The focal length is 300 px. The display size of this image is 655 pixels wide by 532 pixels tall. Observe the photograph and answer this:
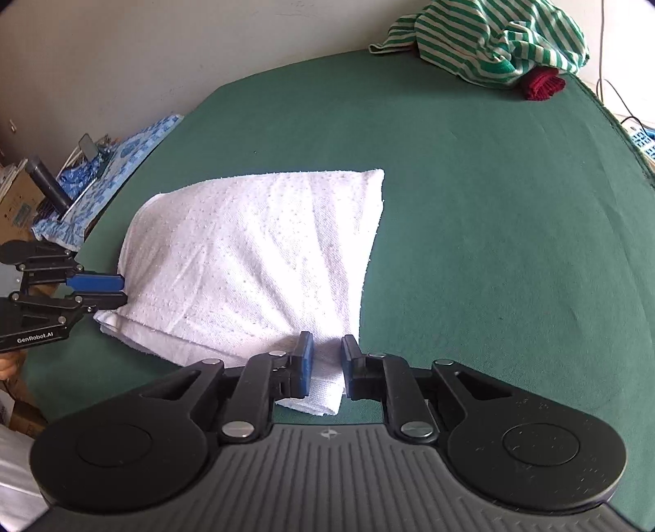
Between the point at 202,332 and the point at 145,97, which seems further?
the point at 145,97

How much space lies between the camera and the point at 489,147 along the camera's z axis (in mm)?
239

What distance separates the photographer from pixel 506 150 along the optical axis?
0.23m

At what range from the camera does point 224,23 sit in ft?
1.68

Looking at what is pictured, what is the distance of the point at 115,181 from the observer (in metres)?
0.55

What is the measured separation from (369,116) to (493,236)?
217 mm

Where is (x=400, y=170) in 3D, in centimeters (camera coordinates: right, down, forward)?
(6.1, -8.2, 25.3)

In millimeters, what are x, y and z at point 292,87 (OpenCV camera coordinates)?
(-65, -308, 467)

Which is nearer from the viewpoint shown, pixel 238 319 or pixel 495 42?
pixel 238 319

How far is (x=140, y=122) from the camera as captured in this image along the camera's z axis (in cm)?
80.3

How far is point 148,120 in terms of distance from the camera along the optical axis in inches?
31.17

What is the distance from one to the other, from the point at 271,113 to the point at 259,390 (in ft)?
1.43

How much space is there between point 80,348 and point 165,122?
65.8 centimetres

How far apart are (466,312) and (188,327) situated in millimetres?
158

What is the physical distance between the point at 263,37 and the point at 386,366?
2.368 feet

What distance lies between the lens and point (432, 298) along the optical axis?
0.577 ft

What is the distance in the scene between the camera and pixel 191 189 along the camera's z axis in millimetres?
210

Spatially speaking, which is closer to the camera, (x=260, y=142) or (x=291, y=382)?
(x=291, y=382)

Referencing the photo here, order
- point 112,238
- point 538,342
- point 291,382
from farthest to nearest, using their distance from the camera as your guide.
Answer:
point 112,238 → point 538,342 → point 291,382

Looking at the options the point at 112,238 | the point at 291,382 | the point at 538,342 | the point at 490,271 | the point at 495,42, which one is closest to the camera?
the point at 291,382

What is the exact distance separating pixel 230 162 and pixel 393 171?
0.693ft

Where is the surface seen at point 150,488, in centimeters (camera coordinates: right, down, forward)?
(-3.0, 3.7, 3.4)

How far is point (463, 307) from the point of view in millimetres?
166
